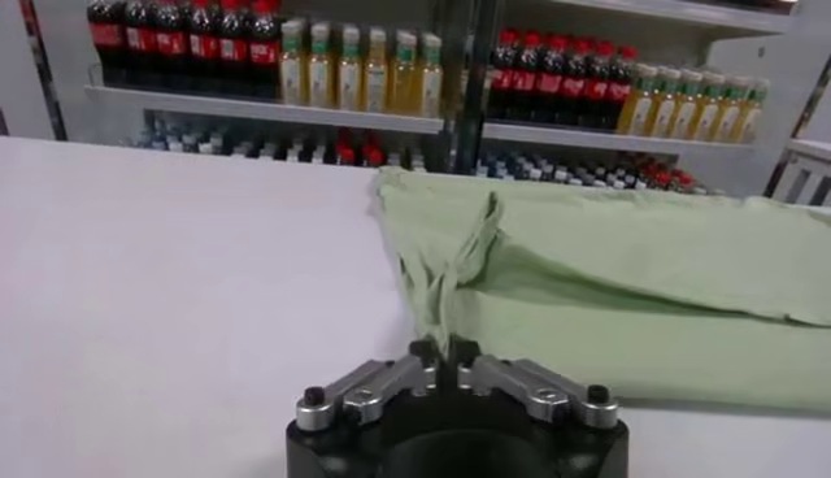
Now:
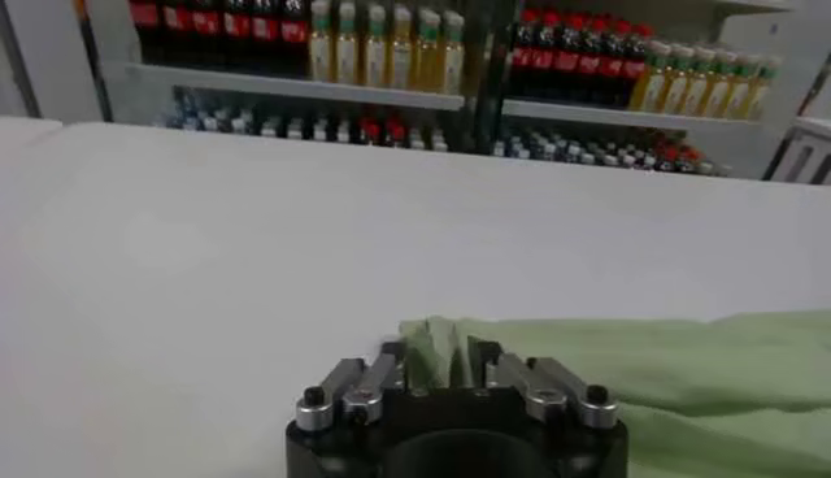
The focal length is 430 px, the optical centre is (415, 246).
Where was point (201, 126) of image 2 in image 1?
[167, 151]
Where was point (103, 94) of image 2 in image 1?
[57, 116]
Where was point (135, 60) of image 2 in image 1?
[96, 82]
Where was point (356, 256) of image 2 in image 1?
[245, 293]
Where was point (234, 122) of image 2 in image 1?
[201, 146]
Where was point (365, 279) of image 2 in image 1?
[246, 325]
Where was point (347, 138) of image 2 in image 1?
[321, 161]
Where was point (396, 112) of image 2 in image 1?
[373, 136]
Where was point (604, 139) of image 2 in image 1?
[592, 164]
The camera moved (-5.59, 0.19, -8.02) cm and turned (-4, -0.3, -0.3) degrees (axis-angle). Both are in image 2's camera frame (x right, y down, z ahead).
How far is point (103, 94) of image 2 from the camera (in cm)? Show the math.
Match in image 1: (57, 116)
Lens distortion: small
Without the rotation = (57, 116) rotated by (4, 0.3, 0.3) degrees = (53, 81)
Shift in x = 53 − 103 = -50 px
Pixels from centre = 53 − 415 = -362 px
Depth = (focal length × move right − pixels from centre × move ahead) / shift = (430 × (-5.59) − (-362) × (-8.02)) / (-50) = (-2403.7 − 2903.24) / (-50) = -5306.94 / (-50) = 106.1 cm
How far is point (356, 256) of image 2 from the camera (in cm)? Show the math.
Match in image 1: (245, 293)
Lens distortion: small
Without the rotation = (245, 293) rotated by (4, 0.3, 0.3) degrees = (248, 262)
Shift in x = 248 − 356 = -108 px
Pixels from centre = 248 − 415 = -167 px
Depth = (focal length × move right − pixels from centre × move ahead) / shift = (430 × (-5.59) − (-167) × (-8.02)) / (-108) = (-2403.7 − 1339.34) / (-108) = -3743.04 / (-108) = 34.7 cm
